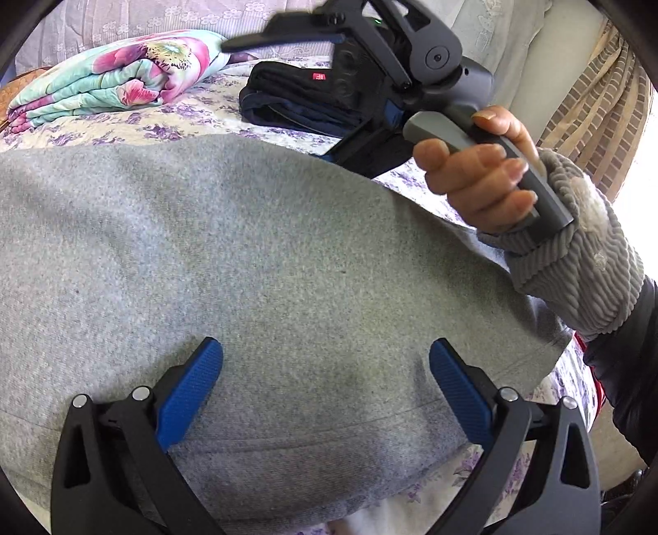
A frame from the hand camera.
For my depth test, please say which of pixel (236, 87) and pixel (383, 371) is the farther object.
Answer: pixel (236, 87)
If I drew a straight line from pixel (383, 371) to pixel (236, 87), how long would it be?
Answer: approx. 587 millimetres
How far into the scene is pixel (275, 465), counting from the camera?
Answer: approx. 75 millimetres
